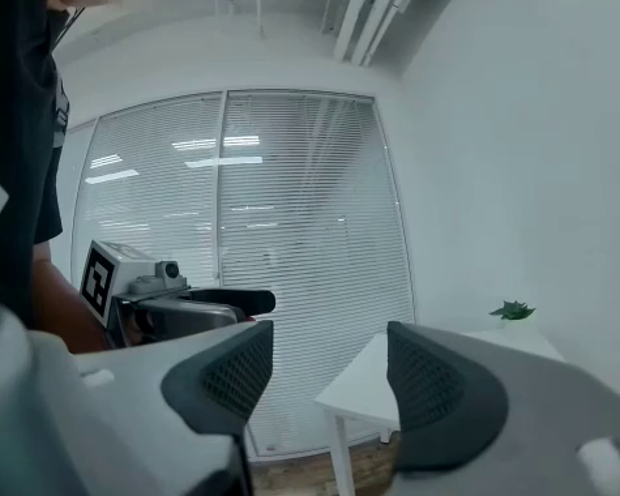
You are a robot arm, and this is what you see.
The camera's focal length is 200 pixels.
Find the distance between the table at pixel (363, 384) and the camera.
(a) 1144 mm
(b) 639 mm
(c) 357 mm
(d) 200 mm
Answer: b
What distance is the spot at (260, 197) from the camera at?
(a) 2312 mm
(b) 1066 mm
Answer: b
how far between the spot at (345, 154) and the table at pixel (363, 384)
(a) 2248 mm
(b) 348 mm
(c) 648 mm
(d) 1207 mm
Answer: d
Depth of the spot at (324, 68) from the viewer?
(a) 815 mm
(b) 1147 mm
(c) 579 mm
(d) 1615 mm
Answer: b
what is distance of the spot at (171, 120) to the camera
(a) 1005 mm
(b) 511 mm
Answer: a
At what distance from the camera does the spot at (296, 43) appear?
(a) 4421 mm
(b) 8765 mm
(c) 2230 mm
(d) 1125 mm
Answer: d
As seen in the photo, which lies farther from the camera: the spot at (345, 154) or the spot at (500, 141)?
(a) the spot at (500, 141)
(b) the spot at (345, 154)
Answer: b
